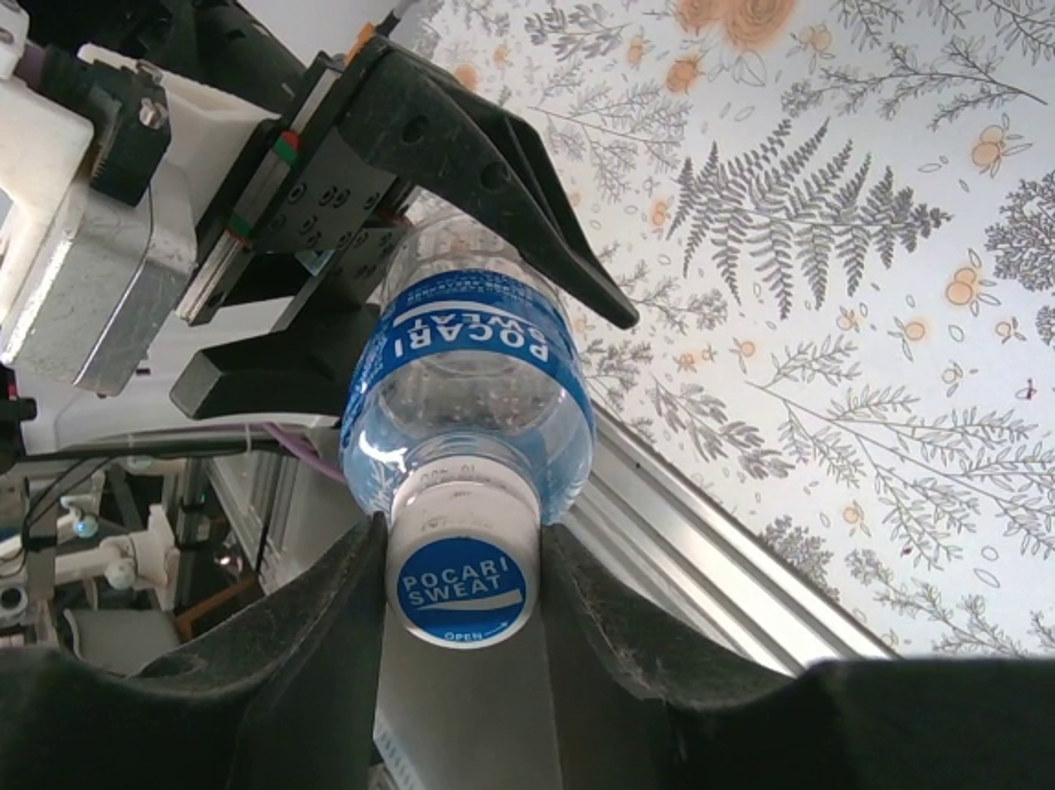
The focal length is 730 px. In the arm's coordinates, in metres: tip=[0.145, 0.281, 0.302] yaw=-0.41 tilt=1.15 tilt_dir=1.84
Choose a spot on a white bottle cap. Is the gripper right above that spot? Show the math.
White bottle cap: pixel (462, 579)
Spot straight below the gripper: (1002, 454)
Gap right in the image ~ 0.013 m, after correcting for the viewing angle (in raw pixels, the point is left of the landing spot)
Gap up in the image ~ -0.005 m
Image right, in the arm's axes = (cos(yaw), sin(yaw)) = (cos(-0.41), sin(-0.41)) = (0.917, -0.399)
Image up, in the arm's axes = (-sin(yaw), cos(yaw)) = (0.399, 0.917)
Move = gap right * image right + gap up * image up = 0.013 * (0.917, -0.399) + (-0.005) * (0.399, 0.917) = (0.010, -0.010) m
Goal = tip + move = (0.145, 0.281) + (0.010, -0.010) = (0.155, 0.271) m
Length of the move = sqrt(0.010**2 + (-0.010)**2) = 0.014 m
Lined up (within 0.02 m)? 0.014 < 0.02, so yes
